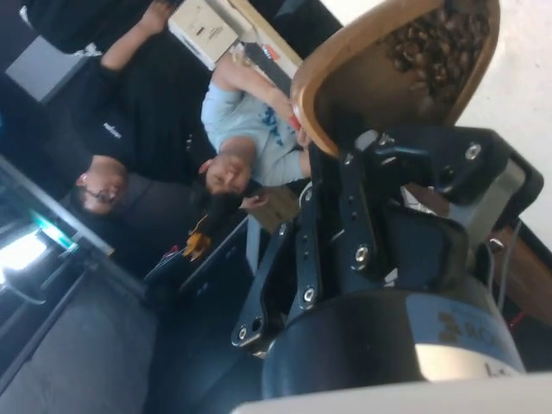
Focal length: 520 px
**Question:** Quick one: depth of the spot at (65, 160)? (in metres)
**Answer:** 4.39 metres

**Question:** Quick one: depth of the spot at (27, 234)? (in metres)
**Answer:** 3.89 metres

**Question:** Quick one: depth of the spot at (2, 357)? (in metres)
**Answer:** 2.63 metres

**Question:** Quick one: depth of the spot at (25, 216)? (in metres)
**Answer:** 4.10 metres

